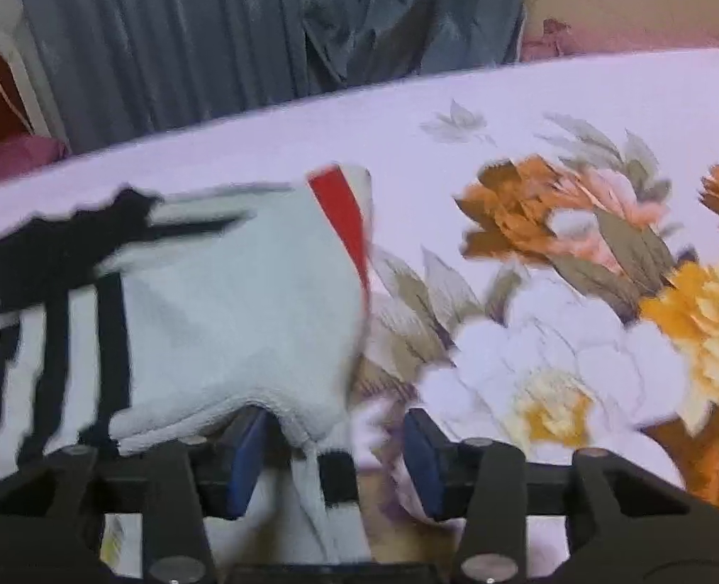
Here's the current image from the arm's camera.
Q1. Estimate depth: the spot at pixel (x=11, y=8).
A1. Approximately 1176 mm

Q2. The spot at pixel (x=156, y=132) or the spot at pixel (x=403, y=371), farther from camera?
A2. The spot at pixel (x=156, y=132)

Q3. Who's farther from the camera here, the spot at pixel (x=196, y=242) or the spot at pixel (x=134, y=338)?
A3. The spot at pixel (x=196, y=242)

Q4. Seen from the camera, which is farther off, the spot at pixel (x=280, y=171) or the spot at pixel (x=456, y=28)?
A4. The spot at pixel (x=456, y=28)

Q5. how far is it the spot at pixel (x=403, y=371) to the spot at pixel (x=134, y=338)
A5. Approximately 137 mm

